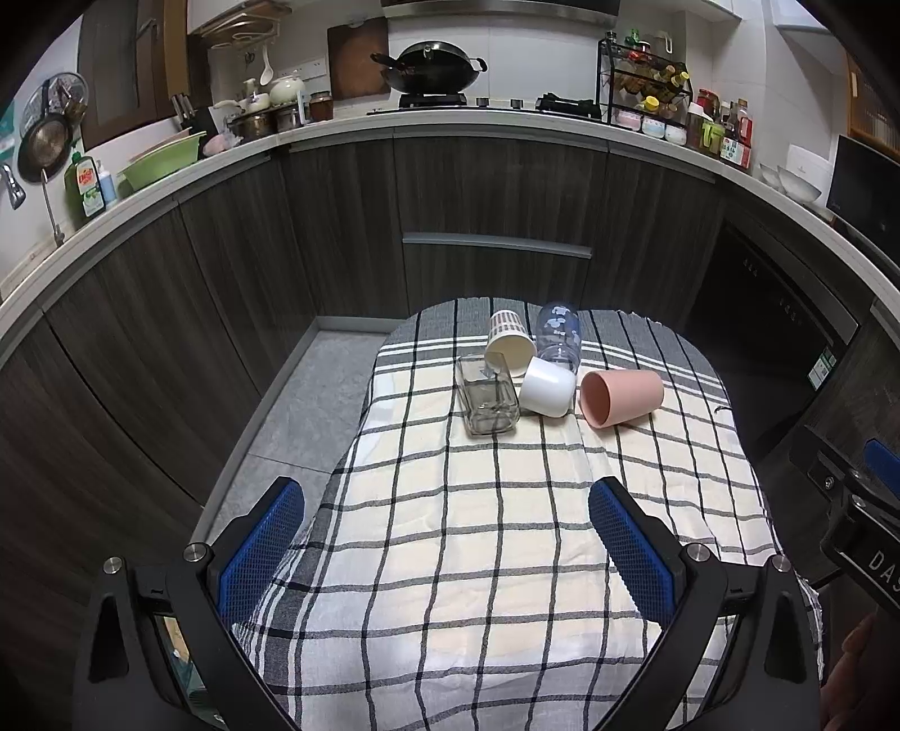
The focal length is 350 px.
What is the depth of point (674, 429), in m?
0.421
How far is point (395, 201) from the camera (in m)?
0.941
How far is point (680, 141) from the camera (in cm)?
79.3
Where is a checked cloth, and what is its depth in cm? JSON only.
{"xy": [451, 587], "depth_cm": 29.8}
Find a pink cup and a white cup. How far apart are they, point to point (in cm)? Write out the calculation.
Pink cup: pixel (613, 397), depth: about 38.6 cm
White cup: pixel (548, 387), depth: about 41.4 cm
Gap across the image: about 7.9 cm
Depth gap = 41.4 - 38.6 = 2.8 cm
Distance = sqrt(gap across the image^2 + depth gap^2) = sqrt(7.9^2 + 2.8^2) = 8.4 cm
